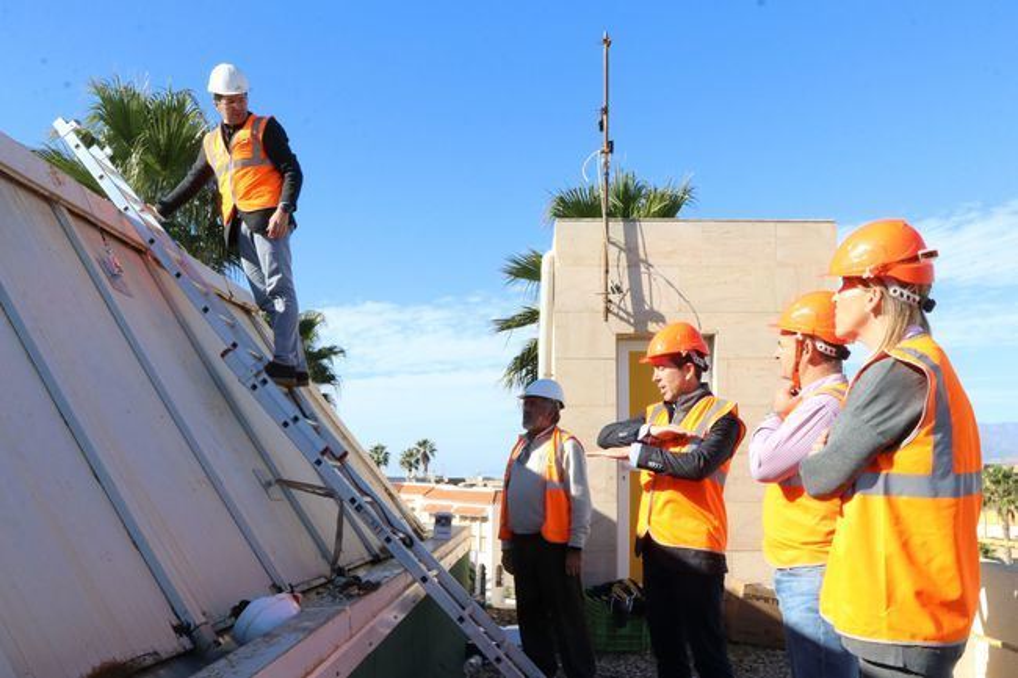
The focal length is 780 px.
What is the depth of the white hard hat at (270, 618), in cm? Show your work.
Edges: (232, 633), (298, 601)
Physical size: about 23.3 cm
Apparent size = sqrt((298 - 232)^2 + (633 - 601)^2) = 73 px
Depth = focal length * physical size / apparent size = 780 * 23.3 / 73 = 249.0 cm
